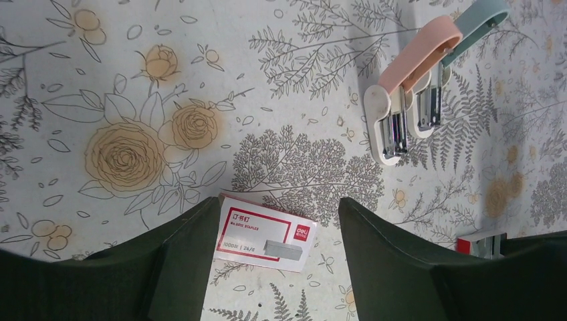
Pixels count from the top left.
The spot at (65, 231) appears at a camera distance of 14.7 centimeters.
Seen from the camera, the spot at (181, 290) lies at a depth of 9.2 centimeters.
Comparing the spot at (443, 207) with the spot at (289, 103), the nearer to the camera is the spot at (289, 103).
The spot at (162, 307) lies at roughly 7.8 centimeters from the camera.
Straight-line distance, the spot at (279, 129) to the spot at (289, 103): 1.9 centimeters.
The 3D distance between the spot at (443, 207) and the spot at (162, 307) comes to 27.7 centimeters.
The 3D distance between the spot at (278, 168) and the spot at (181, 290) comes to 11.6 centimeters.
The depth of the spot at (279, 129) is 19.7 centimeters.
